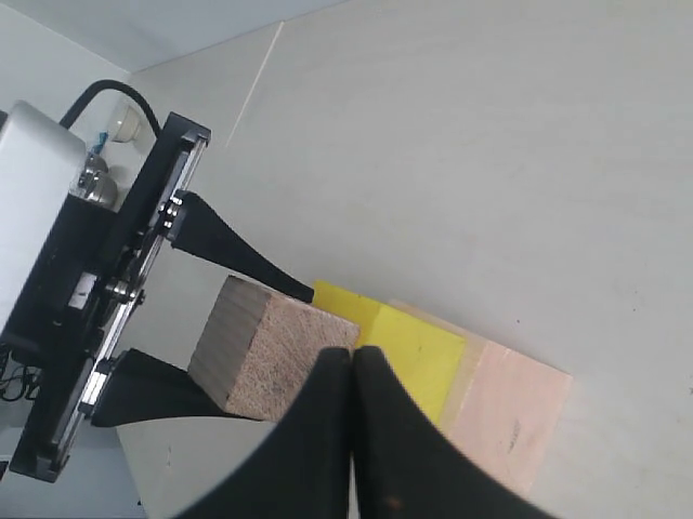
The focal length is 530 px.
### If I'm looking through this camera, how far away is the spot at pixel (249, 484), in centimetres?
6.8 cm

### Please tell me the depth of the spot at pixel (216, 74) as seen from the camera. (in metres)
1.071 m

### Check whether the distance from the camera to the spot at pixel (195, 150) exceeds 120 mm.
yes

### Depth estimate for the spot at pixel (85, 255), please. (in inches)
9.3 in

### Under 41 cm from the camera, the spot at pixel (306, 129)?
no

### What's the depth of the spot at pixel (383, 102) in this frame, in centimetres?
55.2 cm

